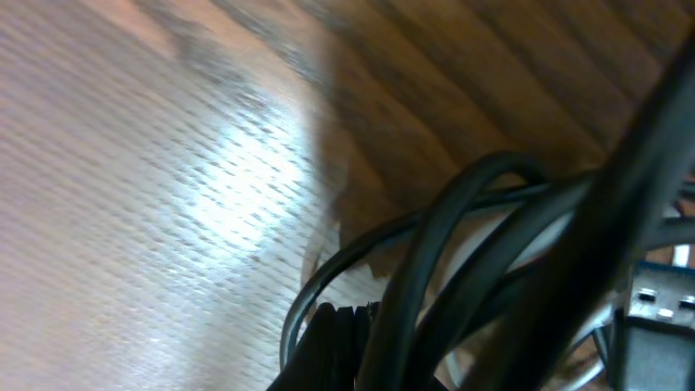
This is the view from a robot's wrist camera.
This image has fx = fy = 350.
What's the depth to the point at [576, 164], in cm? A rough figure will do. Its depth is about 9 cm.
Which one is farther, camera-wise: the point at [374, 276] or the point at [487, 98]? Probably the point at [374, 276].
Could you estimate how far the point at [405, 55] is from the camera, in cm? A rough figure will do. Roughly 8 cm.
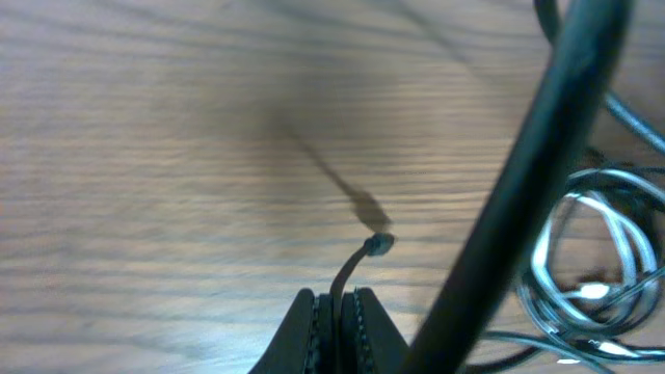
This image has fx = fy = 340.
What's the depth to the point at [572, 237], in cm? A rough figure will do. Its depth is about 25 cm.
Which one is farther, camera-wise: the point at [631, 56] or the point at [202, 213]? Probably the point at [631, 56].
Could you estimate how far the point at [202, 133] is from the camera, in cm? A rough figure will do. Roughly 22 cm.
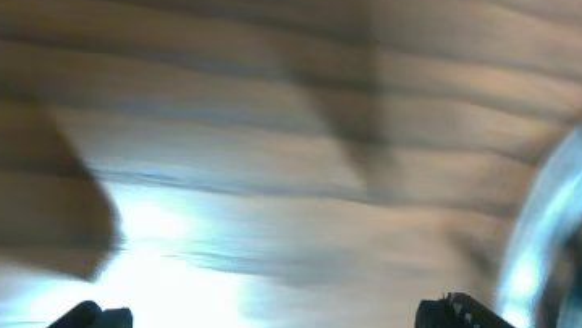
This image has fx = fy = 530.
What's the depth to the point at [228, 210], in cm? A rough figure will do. Its depth is about 11 cm.
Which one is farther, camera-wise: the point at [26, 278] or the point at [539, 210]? Probably the point at [539, 210].
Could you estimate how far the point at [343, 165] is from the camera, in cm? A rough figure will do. Roughly 12 cm.
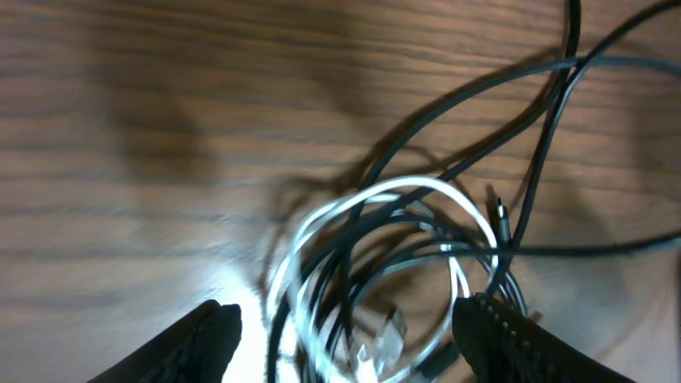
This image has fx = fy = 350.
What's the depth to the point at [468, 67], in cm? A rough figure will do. Its depth is about 16 cm.
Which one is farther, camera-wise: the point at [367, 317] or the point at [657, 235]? Probably the point at [657, 235].
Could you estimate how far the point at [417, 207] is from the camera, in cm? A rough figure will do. Roughly 17 cm.
